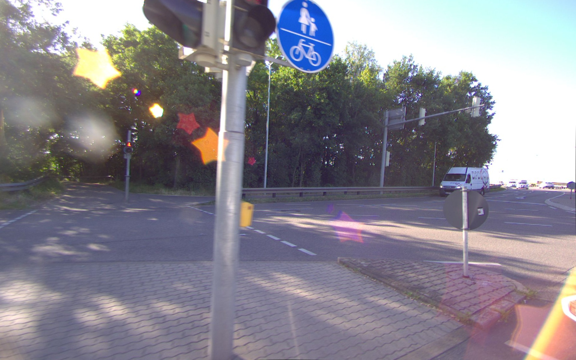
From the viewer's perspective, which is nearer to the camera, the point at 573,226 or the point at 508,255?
the point at 508,255

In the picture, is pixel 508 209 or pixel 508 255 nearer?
pixel 508 255

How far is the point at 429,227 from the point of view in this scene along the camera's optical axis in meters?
8.78

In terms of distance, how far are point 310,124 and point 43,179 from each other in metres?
17.4

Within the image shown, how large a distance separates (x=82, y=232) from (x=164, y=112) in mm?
12413

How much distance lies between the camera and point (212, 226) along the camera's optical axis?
783 centimetres

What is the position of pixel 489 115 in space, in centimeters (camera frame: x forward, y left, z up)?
(3382, -2282, 738)

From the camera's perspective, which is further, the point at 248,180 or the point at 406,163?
the point at 406,163

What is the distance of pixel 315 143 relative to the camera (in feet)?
72.0

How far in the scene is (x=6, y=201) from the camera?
11363mm

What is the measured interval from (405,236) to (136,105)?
19995 mm

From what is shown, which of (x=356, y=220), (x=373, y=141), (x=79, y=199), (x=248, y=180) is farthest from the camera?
(x=373, y=141)

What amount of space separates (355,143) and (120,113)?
17.3 m

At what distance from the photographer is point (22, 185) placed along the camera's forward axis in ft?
43.4

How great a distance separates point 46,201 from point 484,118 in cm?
3890

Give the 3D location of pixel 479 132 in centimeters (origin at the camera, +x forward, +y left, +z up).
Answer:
(3450, -2207, 557)

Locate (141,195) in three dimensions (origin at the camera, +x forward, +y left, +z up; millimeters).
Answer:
(16269, 8215, -694)

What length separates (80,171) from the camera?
129 feet

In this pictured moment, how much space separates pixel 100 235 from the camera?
6.18m

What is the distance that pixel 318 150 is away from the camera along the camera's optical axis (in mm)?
23600

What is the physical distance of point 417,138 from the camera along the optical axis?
108 feet

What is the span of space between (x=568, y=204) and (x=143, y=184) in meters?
25.6

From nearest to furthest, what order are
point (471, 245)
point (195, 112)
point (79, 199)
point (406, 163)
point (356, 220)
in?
point (471, 245) < point (356, 220) < point (79, 199) < point (195, 112) < point (406, 163)
